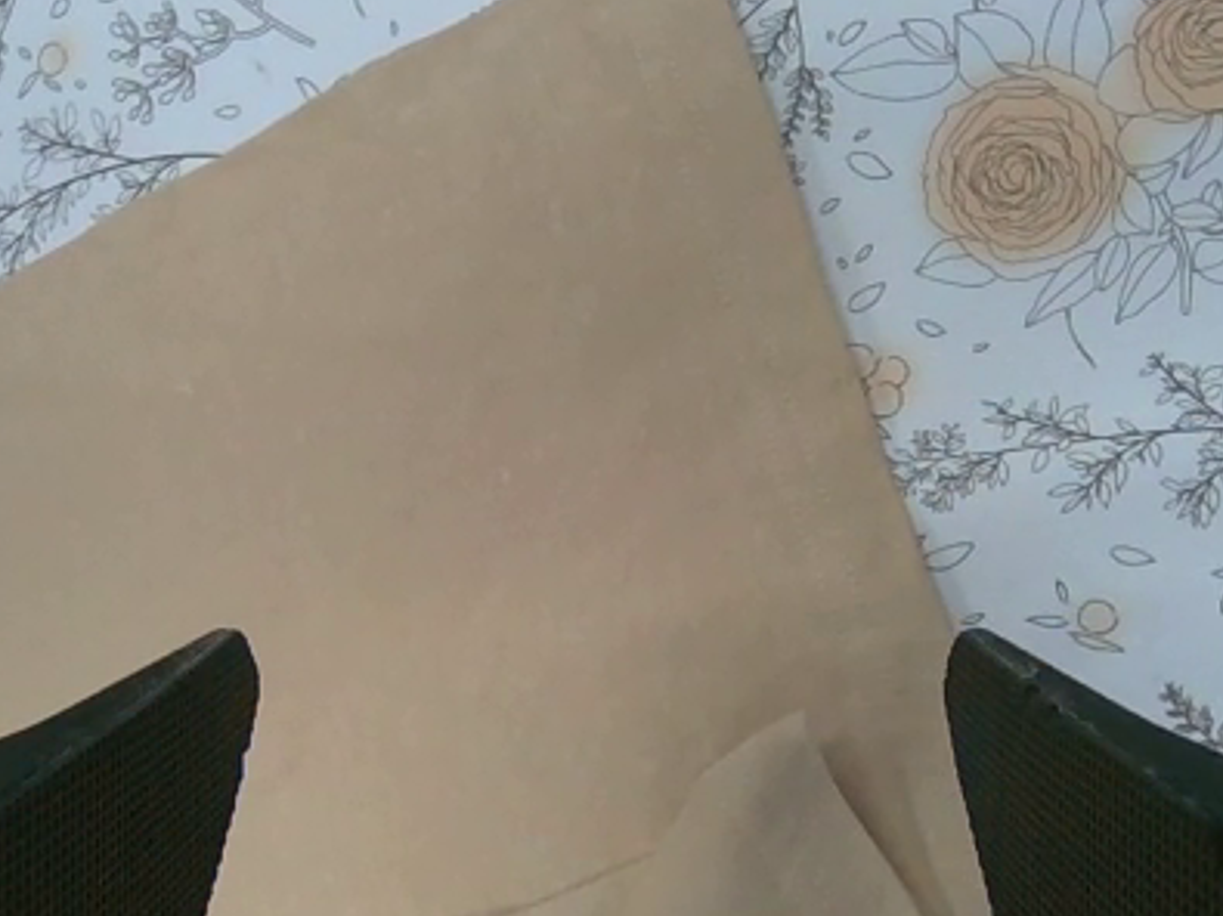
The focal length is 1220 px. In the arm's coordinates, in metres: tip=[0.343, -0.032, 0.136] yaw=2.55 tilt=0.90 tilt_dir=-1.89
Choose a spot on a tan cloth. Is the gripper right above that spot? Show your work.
Tan cloth: pixel (459, 394)
Spot straight below the gripper: (785, 582)
Error right in the image ≈ -0.078 m
Error up in the image ≈ 0.043 m
Image right, in the arm's axes = (cos(yaw), sin(yaw)) = (cos(2.55), sin(2.55)) = (-0.830, 0.558)
Image up, in the arm's axes = (-sin(yaw), cos(yaw)) = (-0.558, -0.830)
Move = error right × image right + error up × image up = -0.078 × (-0.830, 0.558) + 0.043 × (-0.558, -0.830) = (0.041, -0.079) m
Goal = tip + move = (0.343, -0.032) + (0.041, -0.079) = (0.384, -0.111) m
Length of the move = √(0.041² + (-0.079)²) = 0.089 m
Lined up (within 0.02 m)? 0.089 ≥ 0.02, so no
